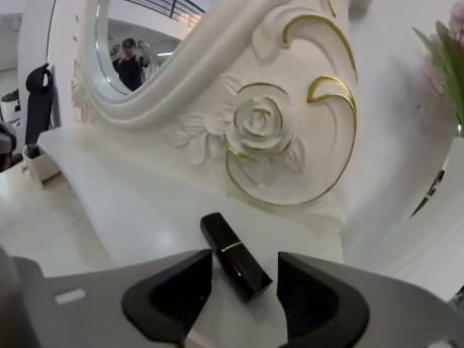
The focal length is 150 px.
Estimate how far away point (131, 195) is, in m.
0.160
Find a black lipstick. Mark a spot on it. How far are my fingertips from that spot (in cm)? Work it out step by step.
Where the fingertips would meet: pixel (236, 250), depth: about 10.7 cm
Black lipstick: pixel (248, 278), depth: about 8.3 cm
Ahead = object depth - fingertip depth = 8.3 - 10.7 = -2.4 cm
Right of the fingertips: about 0.9 cm
Down from the fingertips: about 0.8 cm
Distance = sqrt(ahead^2 + right^2 + down^2) = sqrt((-2.4)^2 + 0.9^2 + 0.8^2) = 2.7 cm
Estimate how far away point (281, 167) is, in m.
0.143
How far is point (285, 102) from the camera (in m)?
0.119
